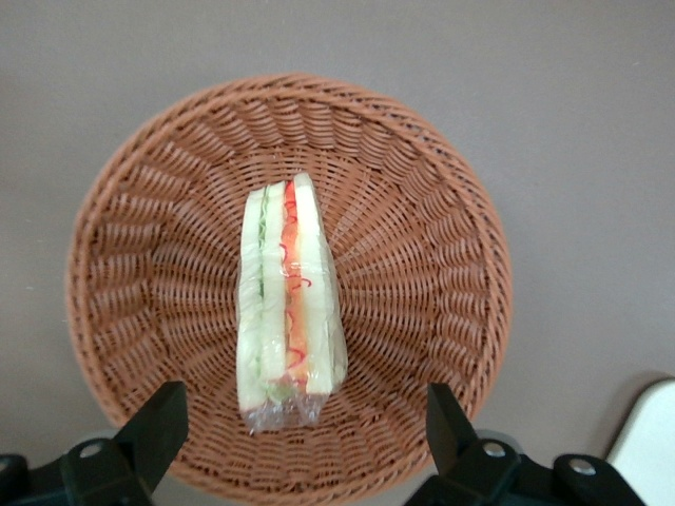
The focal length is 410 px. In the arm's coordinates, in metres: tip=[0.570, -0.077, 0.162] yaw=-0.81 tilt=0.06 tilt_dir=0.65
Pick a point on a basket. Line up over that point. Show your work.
Basket: pixel (422, 169)
Spot straight below the gripper: (314, 356)
Offset right in the image ≈ 0.068 m
Offset up in the image ≈ 0.100 m
Image right, in the arm's axes = (cos(yaw), sin(yaw)) = (cos(-0.81), sin(-0.81)) = (0.689, -0.724)
Image up, in the arm's axes = (-sin(yaw), cos(yaw)) = (0.724, 0.689)
Move = offset right · image right + offset up · image up = 0.068 · (0.689, -0.724) + 0.100 · (0.724, 0.689) = (0.119, 0.020) m
Goal = tip + move = (0.570, -0.077) + (0.119, 0.020) = (0.689, -0.057) m
Distance to move = √(0.119² + 0.020²) = 0.121 m
Lined up already (within 0.02 m)? 0.121 ≥ 0.02, so no
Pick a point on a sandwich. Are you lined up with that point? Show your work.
Sandwich: pixel (288, 306)
Spot straight below the gripper: (314, 356)
Offset right in the image ≈ -0.015 m
Offset up in the image ≈ 0.022 m
Image right, in the arm's axes = (cos(yaw), sin(yaw)) = (cos(-0.81), sin(-0.81)) = (0.689, -0.724)
Image up, in the arm's axes = (-sin(yaw), cos(yaw)) = (0.724, 0.689)
Move = offset right · image right + offset up · image up = -0.015 · (0.689, -0.724) + 0.022 · (0.724, 0.689) = (0.006, 0.026) m
Goal = tip + move = (0.570, -0.077) + (0.006, 0.026) = (0.576, -0.051) m
Distance to move = √(0.006² + 0.026²) = 0.027 m
Lined up (within 0.02 m)? 0.027 ≥ 0.02, so no
